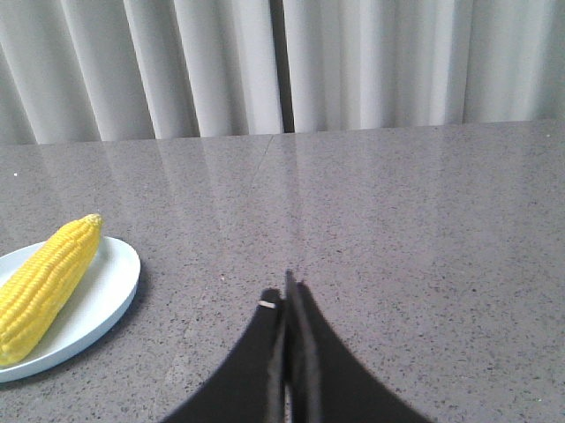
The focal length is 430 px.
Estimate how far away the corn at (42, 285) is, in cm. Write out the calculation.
Actual span ≈ 5.0 cm
Edges: (18, 268), (65, 301)
Span in the image = √((65 − 18)² + (301 − 268)²) = 57 px
Depth = focal length × actual span ÷ span in the image = 430 × 5.0 ÷ 57 = 37.7 cm
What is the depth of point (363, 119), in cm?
75.2
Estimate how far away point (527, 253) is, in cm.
40.5
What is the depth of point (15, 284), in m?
0.363
